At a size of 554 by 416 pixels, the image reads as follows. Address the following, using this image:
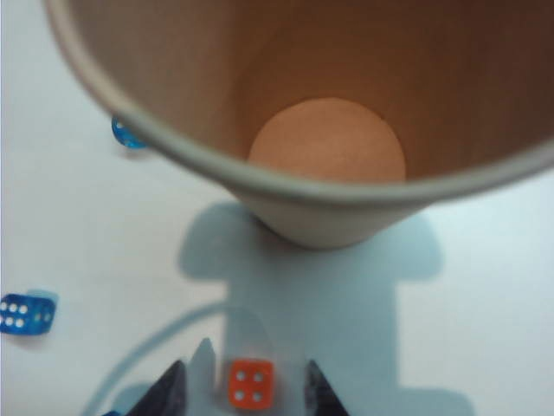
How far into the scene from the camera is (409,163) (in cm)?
12.3

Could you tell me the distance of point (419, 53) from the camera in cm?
9.9

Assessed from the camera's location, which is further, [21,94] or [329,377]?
[21,94]

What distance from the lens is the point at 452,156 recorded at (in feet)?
0.296

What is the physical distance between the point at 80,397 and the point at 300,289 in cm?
7.5

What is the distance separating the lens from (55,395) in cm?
12.1

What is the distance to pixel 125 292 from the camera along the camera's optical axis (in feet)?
0.419

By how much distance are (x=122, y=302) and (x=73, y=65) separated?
0.332 feet

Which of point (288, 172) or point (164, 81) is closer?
point (164, 81)

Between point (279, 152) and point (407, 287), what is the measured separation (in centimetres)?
5.9

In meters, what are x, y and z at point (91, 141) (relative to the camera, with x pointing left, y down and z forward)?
(0.069, -0.023, 0.143)

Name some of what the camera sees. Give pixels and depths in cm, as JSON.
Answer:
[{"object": "paper cup", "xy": [320, 186], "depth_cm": 3.7}, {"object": "orange die", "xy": [251, 383], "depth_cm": 10.7}, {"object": "white table", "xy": [70, 225], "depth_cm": 13.5}]

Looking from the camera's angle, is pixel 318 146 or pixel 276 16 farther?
pixel 318 146

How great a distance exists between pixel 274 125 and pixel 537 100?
0.086m

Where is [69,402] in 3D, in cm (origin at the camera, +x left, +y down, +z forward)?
(6.5, 6.0, 12.0)

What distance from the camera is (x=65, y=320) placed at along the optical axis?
0.416 feet

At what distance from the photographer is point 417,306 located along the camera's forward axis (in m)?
0.121

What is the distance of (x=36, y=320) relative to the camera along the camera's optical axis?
119 millimetres
